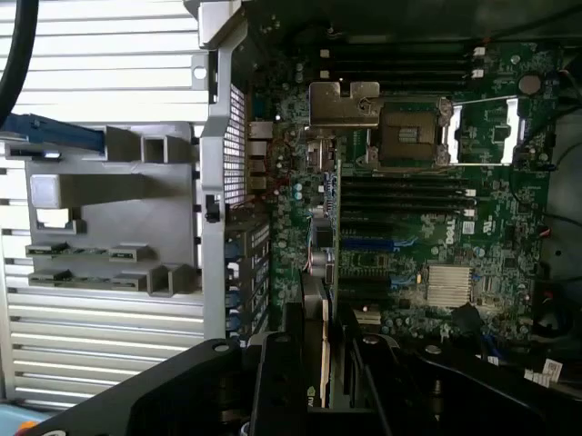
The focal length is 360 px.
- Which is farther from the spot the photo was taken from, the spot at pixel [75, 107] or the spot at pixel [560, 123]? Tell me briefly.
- The more distant is the spot at pixel [75, 107].
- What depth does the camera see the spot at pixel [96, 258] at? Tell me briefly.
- It's about 0.444m away.
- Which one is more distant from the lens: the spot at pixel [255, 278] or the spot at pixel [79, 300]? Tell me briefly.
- The spot at pixel [79, 300] is further away.
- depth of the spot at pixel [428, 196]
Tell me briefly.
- That's 0.371m.
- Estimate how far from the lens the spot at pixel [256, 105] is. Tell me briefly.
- It's about 0.377m away.
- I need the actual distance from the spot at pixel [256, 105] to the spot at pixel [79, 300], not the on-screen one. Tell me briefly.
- About 0.342m apart.
